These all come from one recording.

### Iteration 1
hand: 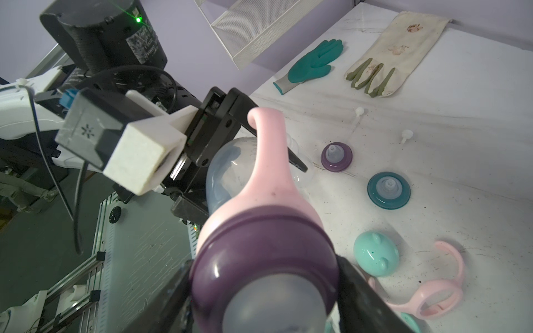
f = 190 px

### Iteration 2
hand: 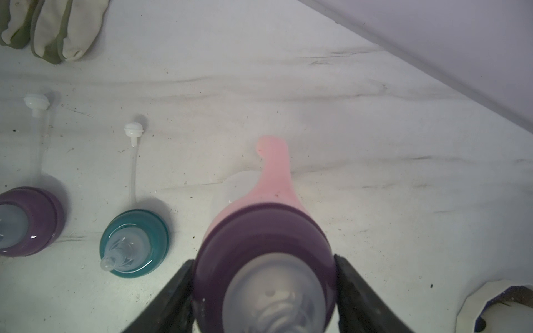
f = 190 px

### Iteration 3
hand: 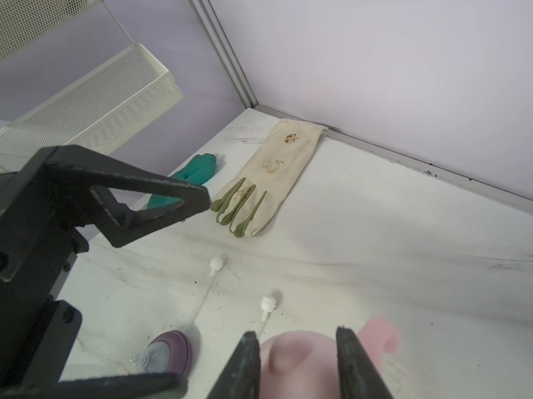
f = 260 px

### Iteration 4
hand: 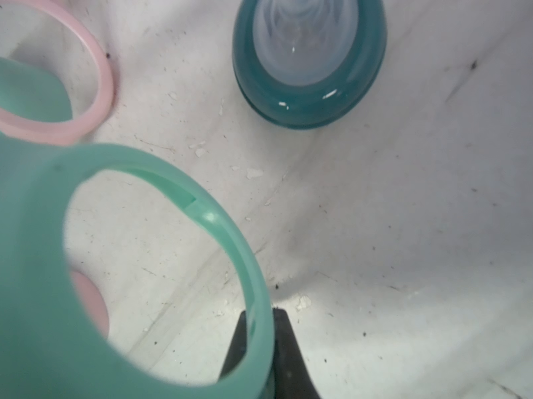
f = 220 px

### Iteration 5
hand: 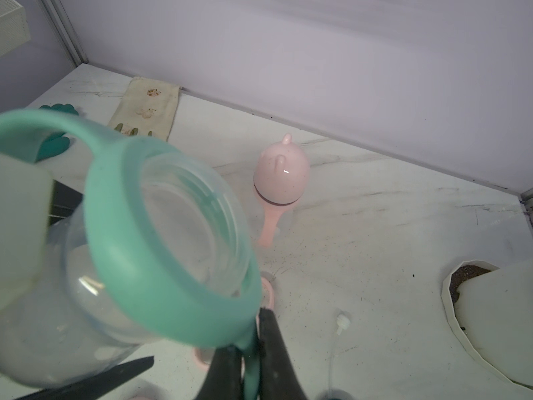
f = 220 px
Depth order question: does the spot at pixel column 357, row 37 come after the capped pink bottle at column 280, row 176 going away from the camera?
Yes.

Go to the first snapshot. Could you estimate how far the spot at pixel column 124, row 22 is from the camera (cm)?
13cm.

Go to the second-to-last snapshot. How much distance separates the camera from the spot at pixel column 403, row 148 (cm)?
10cm.

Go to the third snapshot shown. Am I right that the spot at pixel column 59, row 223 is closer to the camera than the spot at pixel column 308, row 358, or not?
No.

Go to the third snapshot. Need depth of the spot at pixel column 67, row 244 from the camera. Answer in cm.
17cm.

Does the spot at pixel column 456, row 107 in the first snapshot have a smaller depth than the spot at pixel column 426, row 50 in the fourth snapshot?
No.

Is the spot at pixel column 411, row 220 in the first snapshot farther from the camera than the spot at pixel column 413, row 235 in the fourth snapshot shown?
Yes.

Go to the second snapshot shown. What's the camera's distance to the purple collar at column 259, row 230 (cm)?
7cm.

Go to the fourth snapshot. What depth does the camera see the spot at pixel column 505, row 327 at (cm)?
10cm.

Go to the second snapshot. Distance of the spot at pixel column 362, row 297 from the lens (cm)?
7cm.

